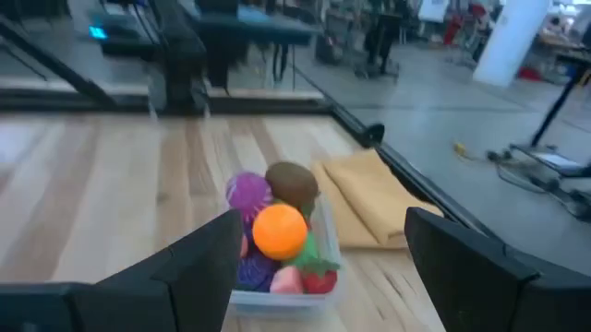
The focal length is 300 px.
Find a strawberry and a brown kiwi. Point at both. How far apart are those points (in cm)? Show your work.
Strawberry: pixel (319, 270), depth ≈ 25.9 cm
Brown kiwi: pixel (290, 178), depth ≈ 33.0 cm
Offset across the image ≈ 8.2 cm
Depth offset = 33.0 − 25.9 = 7.1 cm
Distance = √(offset across the image² + depth offset²) = √(8.2² + 7.1²) = 10.8 cm
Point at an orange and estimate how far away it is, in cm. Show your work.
Position in the image: (280, 230)
Edge pixels: (280, 204), (280, 259)
Apparent span = 259 − 204 = 55 px
Physical span ≈ 5.2 cm
Distance from the camera = focal length × physical span ÷ apparent span = 300 × 5.2 ÷ 55 = 28.4 cm
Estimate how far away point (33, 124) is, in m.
0.52
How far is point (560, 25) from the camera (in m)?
4.93
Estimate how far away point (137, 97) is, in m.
0.63
